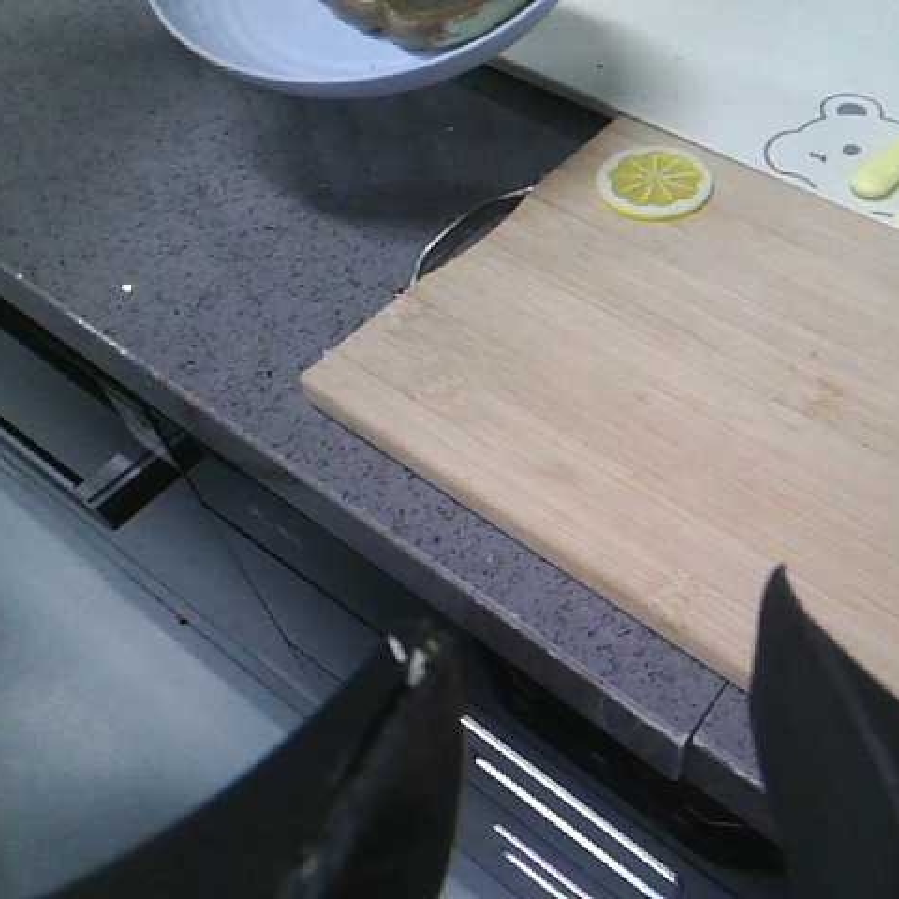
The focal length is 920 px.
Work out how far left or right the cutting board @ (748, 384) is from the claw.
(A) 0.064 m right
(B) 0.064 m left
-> (A)
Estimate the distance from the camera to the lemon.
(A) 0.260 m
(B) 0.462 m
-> (B)
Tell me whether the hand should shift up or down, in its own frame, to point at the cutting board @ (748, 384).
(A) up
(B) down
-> (B)
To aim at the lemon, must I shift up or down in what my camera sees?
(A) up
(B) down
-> (A)
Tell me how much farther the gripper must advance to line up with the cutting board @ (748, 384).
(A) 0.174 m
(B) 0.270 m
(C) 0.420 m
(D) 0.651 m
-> (B)
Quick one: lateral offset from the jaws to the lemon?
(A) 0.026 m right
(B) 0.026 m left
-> (A)
